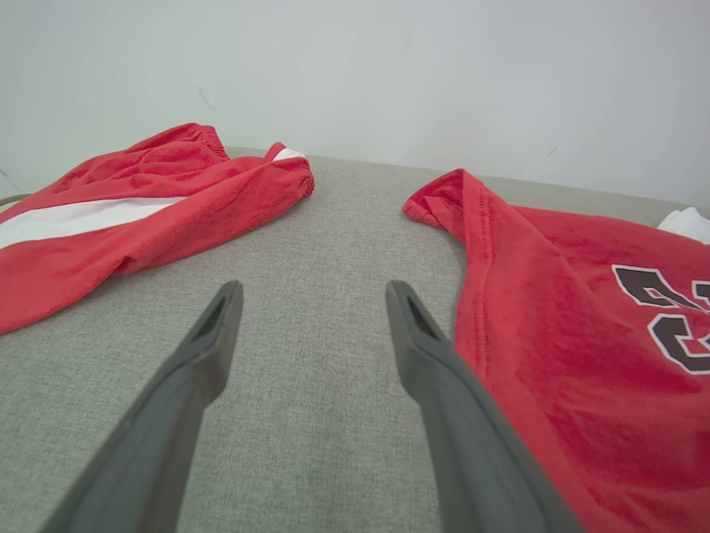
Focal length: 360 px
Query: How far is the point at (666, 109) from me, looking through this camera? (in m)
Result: 0.555
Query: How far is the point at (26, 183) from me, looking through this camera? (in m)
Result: 0.627
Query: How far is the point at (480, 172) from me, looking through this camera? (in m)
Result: 0.611
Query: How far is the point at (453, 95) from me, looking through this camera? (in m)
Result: 0.547
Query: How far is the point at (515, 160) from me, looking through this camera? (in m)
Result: 0.603
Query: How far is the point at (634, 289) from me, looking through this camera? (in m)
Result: 0.259
